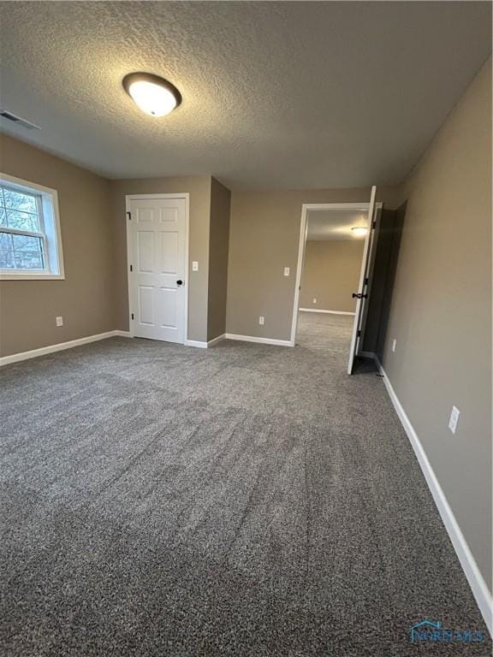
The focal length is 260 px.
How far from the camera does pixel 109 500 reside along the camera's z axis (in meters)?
1.30

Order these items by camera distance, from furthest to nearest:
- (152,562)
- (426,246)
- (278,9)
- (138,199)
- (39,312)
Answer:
1. (138,199)
2. (39,312)
3. (426,246)
4. (278,9)
5. (152,562)

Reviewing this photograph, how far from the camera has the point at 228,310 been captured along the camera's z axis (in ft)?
14.7

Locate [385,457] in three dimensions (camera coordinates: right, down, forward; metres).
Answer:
(0.91, 0.85, 1.72)

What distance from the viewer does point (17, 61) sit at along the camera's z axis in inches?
64.9

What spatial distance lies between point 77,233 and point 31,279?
35.1 inches

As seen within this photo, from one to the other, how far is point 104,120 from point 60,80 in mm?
470

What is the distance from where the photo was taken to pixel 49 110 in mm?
2174

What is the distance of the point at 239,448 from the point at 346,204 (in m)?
3.53

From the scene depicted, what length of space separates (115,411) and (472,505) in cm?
221

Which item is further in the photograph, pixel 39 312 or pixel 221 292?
pixel 221 292

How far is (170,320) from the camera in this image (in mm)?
4078

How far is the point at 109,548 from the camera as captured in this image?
1.08 m

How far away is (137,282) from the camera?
4.13m

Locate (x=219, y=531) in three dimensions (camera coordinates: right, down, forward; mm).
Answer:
(-121, 911, 1175)

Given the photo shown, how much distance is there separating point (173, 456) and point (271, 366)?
187cm

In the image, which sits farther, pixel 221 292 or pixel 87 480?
pixel 221 292

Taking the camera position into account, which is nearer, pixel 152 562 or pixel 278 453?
pixel 152 562

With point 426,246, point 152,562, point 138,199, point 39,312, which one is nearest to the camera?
point 152,562

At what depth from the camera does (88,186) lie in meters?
3.61

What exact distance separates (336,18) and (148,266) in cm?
341

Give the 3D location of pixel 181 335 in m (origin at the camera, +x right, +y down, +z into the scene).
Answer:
(-1.00, 0.11, 4.06)

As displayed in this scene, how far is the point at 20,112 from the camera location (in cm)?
222
